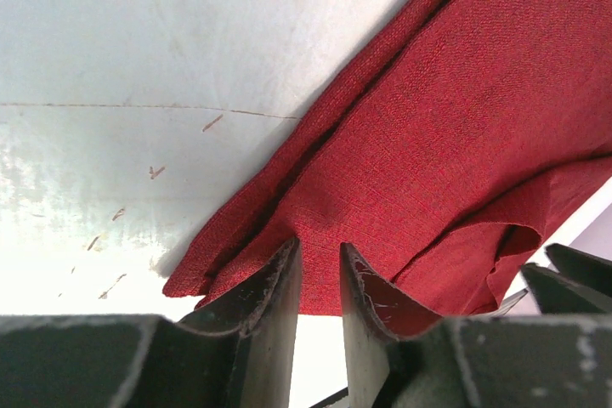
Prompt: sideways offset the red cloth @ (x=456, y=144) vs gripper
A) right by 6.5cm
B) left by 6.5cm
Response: A) right by 6.5cm

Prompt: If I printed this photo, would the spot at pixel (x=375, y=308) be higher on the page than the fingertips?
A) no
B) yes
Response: A) no

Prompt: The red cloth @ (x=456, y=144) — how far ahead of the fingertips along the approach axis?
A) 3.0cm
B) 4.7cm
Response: B) 4.7cm

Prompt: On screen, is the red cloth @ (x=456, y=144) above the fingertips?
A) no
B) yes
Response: B) yes

